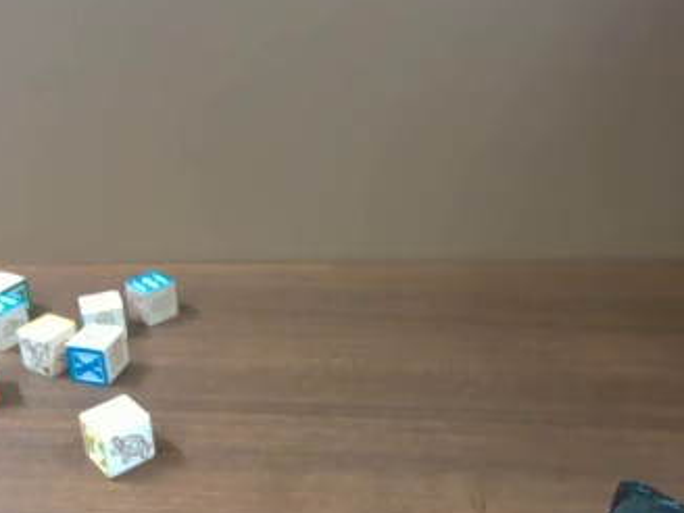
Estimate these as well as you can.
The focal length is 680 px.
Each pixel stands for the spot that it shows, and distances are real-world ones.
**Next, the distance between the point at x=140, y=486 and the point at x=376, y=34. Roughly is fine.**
40 cm

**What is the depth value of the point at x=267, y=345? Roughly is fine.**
50 cm

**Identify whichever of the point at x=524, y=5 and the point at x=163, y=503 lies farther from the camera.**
the point at x=524, y=5

